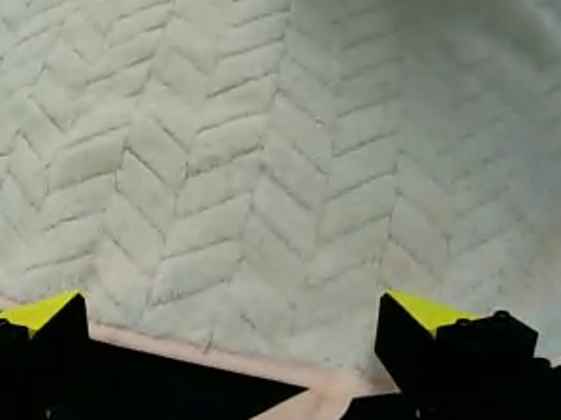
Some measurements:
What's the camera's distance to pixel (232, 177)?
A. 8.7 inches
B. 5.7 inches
B. 5.7 inches
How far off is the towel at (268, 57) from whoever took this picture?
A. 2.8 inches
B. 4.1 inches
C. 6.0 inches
C. 6.0 inches
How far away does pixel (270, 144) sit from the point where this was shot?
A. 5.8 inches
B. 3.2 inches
A. 5.8 inches
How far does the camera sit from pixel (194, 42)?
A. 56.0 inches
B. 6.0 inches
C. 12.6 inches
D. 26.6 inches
B. 6.0 inches
